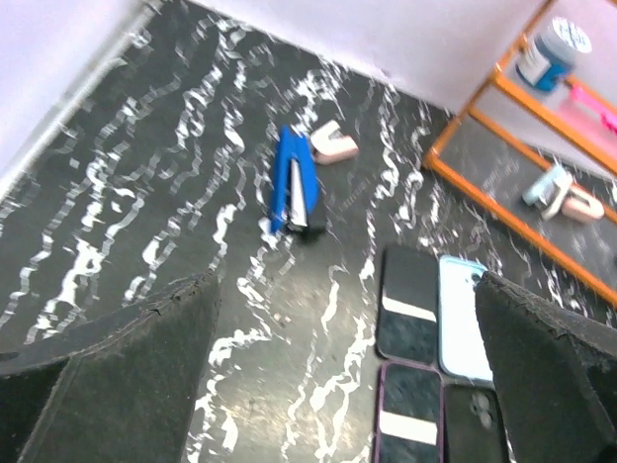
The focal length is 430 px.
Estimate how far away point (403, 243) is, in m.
0.558
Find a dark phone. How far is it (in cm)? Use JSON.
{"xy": [476, 435], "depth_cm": 46.1}
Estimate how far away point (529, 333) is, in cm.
10.4
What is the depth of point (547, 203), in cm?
64.8
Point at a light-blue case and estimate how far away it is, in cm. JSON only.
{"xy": [464, 363], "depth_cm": 49.6}
